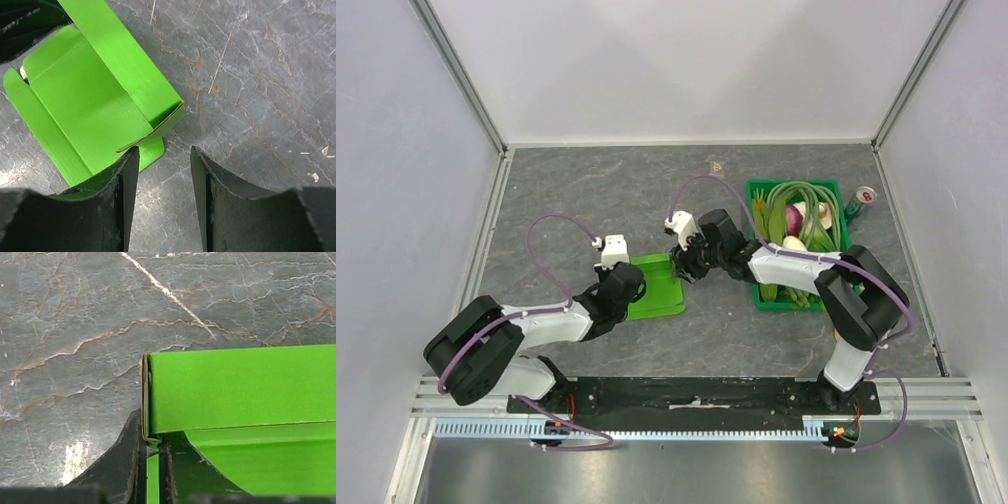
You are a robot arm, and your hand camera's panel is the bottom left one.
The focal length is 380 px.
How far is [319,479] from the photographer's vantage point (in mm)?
177

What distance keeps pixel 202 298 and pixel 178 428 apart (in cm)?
10.7

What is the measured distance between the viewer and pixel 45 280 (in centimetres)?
19.4

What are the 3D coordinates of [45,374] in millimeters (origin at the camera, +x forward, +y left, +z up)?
(185, 60, 2)

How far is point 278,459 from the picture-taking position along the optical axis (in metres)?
0.18

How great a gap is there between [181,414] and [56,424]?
0.10 meters

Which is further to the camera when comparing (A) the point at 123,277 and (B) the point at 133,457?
(A) the point at 123,277

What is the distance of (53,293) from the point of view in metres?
0.19

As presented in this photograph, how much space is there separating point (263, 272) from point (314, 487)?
0.361ft

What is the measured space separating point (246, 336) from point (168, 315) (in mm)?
41

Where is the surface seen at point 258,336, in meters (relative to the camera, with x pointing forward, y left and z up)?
(0.193, -0.046, 0.021)

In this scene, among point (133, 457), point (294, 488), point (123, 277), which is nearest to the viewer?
point (133, 457)

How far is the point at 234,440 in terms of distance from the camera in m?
0.18

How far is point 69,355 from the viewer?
187 millimetres

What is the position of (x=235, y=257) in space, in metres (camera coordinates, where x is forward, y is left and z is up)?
(0.200, -0.036, 0.064)

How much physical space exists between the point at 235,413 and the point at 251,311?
103 millimetres

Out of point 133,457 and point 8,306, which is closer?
point 133,457

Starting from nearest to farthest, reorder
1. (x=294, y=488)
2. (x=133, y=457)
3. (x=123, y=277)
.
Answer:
(x=133, y=457) < (x=294, y=488) < (x=123, y=277)

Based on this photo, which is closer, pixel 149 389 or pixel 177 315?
pixel 149 389

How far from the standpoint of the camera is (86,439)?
18.0 cm

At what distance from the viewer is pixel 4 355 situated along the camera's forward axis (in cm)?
18.6

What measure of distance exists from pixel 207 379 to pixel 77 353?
9.9 cm

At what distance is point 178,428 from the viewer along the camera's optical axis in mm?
105
